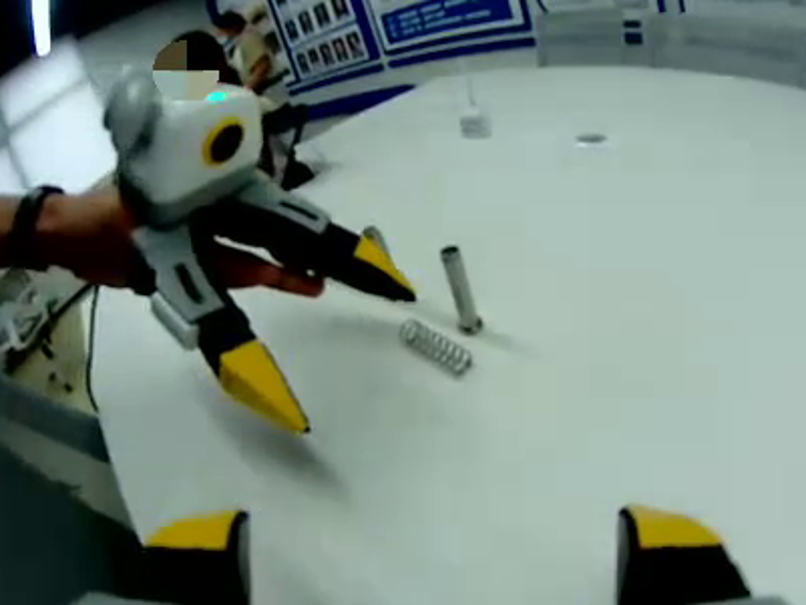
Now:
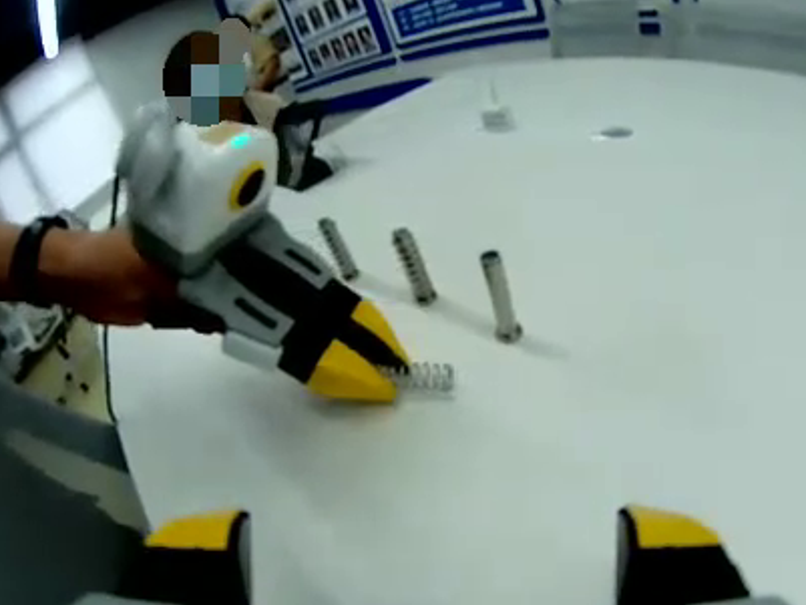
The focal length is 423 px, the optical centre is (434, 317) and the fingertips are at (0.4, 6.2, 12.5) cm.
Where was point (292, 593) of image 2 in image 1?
[277, 584]
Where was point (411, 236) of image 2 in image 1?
[379, 233]
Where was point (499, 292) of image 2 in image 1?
[459, 286]
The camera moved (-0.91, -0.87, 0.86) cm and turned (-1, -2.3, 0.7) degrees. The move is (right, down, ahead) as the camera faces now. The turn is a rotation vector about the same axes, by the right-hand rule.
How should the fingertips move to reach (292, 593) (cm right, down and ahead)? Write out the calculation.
In image 1: (277, 584)
Lens distortion: too large to triangulate
Depth ≈ 16.2 cm
Right of the camera ≈ -6.8 cm
Down from the camera ≈ 13.2 cm
Offset = (right, down, depth) − fingertips = (-6.8, 13.2, 16.2) − (0.4, 6.2, 12.5) = (-7.2, 7.0, 3.7) cm
Between the fingers? no
